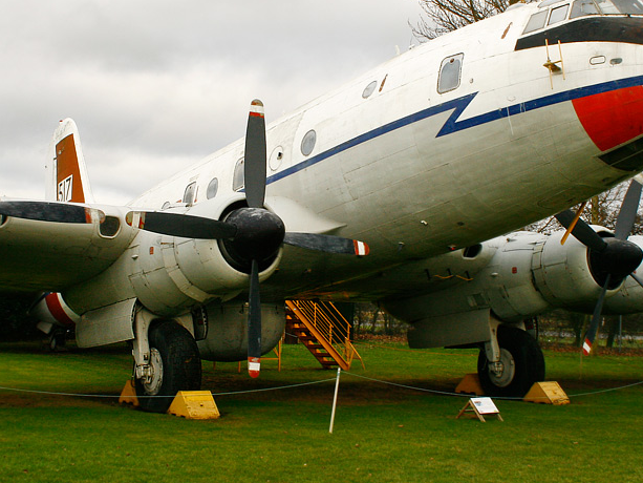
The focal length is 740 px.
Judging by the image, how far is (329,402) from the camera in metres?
13.1

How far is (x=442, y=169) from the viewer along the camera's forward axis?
31.0ft

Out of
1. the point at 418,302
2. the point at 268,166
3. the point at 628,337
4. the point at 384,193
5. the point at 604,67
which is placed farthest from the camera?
the point at 628,337

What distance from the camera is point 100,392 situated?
1440cm

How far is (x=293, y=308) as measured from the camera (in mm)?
18289

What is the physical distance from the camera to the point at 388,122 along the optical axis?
32.6 ft

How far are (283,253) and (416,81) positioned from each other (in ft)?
10.1

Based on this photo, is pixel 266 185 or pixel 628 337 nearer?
pixel 266 185

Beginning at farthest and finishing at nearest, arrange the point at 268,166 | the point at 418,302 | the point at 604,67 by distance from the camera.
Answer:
1. the point at 418,302
2. the point at 268,166
3. the point at 604,67

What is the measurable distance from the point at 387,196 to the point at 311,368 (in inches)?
512

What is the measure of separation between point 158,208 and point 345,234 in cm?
592

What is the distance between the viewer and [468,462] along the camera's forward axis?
8032mm

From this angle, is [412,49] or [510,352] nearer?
[412,49]

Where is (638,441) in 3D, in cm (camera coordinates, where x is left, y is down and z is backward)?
(-402, 253, -962)

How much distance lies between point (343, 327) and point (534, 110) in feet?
72.4

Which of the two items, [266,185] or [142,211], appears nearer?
[142,211]

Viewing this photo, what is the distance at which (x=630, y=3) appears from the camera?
9.11 meters

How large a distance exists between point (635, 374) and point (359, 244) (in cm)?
1416

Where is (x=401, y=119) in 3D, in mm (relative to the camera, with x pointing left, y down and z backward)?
(-1063, -1634, -9804)

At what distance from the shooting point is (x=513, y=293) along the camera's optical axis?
1364 cm

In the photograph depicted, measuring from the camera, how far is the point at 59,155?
19482 millimetres

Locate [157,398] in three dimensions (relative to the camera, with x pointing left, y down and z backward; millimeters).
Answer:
(2389, 2280, -10826)

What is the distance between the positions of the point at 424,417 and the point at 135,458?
5.01m
